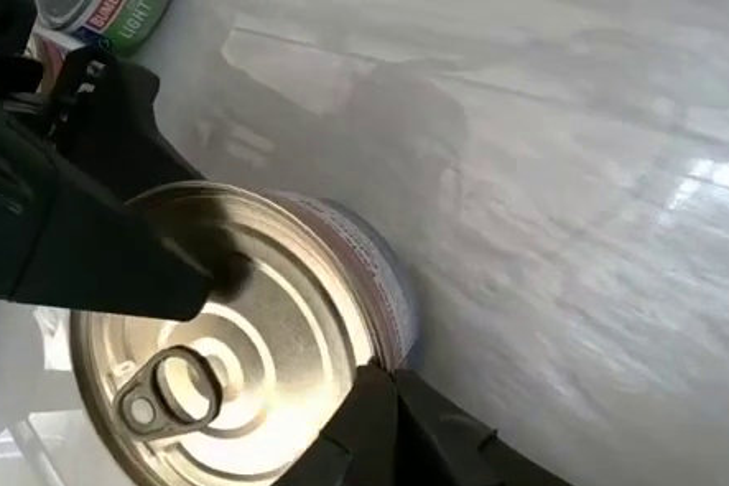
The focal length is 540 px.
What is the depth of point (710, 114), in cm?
11.5
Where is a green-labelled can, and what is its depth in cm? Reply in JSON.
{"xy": [107, 27], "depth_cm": 24.7}
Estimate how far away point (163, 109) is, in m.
0.246
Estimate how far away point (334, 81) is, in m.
0.183
